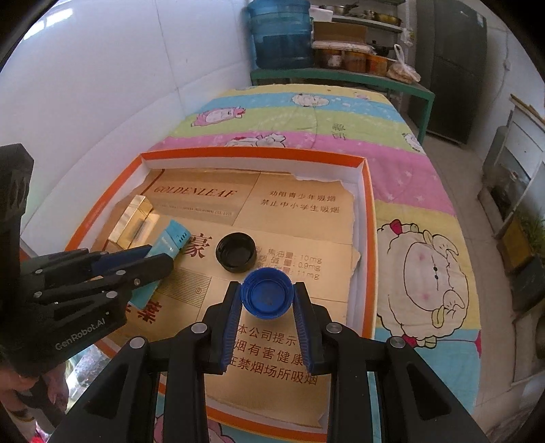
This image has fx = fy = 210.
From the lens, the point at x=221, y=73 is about 0.534 metres away.
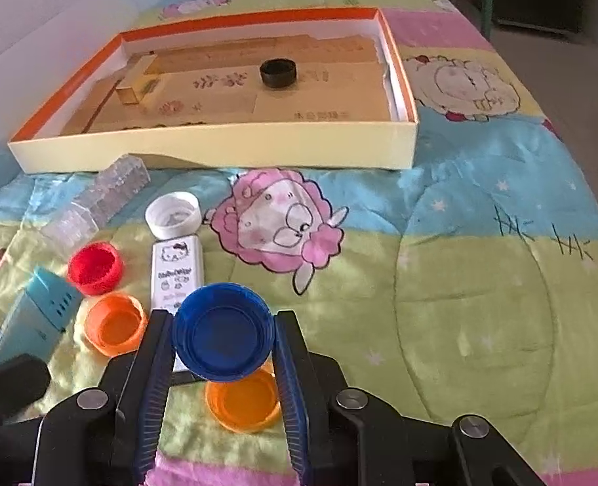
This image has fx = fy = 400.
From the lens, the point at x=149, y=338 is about 0.101 metres away.
